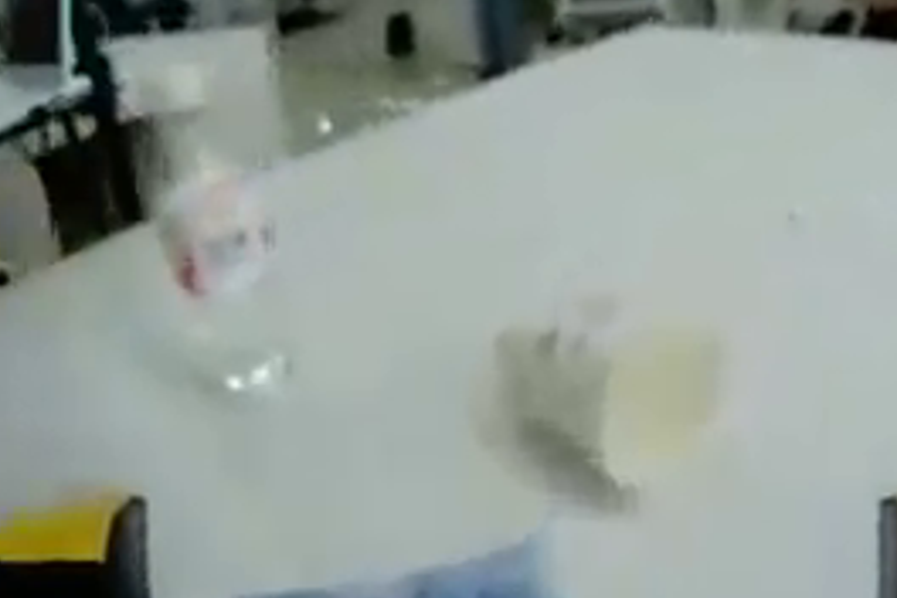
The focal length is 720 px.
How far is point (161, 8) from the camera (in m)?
4.66
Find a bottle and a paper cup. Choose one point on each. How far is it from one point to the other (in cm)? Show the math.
Bottle: at (205, 205), depth ≈ 33.7 cm
Paper cup: at (613, 385), depth ≈ 25.5 cm
Gap in the image plane ≈ 19.8 cm
Depth gap = 33.7 - 25.5 = 8.2 cm
Straight-line distance = sqrt(gap in the image plane^2 + depth gap^2) = sqrt(19.8^2 + 8.2^2) = 21.4 cm
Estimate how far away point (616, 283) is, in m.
0.43
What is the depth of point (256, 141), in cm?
211.7
